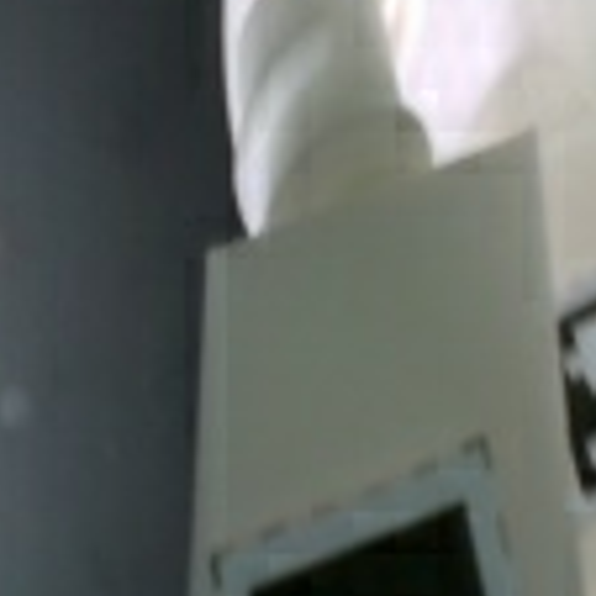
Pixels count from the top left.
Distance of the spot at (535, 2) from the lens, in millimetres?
Around 166 mm
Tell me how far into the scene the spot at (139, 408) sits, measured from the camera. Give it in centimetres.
Around 19.5 cm
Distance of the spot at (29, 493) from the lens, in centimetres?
Around 20.0 cm
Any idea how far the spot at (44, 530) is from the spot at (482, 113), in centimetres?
Around 11.7 cm
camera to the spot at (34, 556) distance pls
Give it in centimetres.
Around 20.6 cm
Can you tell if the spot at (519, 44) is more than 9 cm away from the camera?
Yes
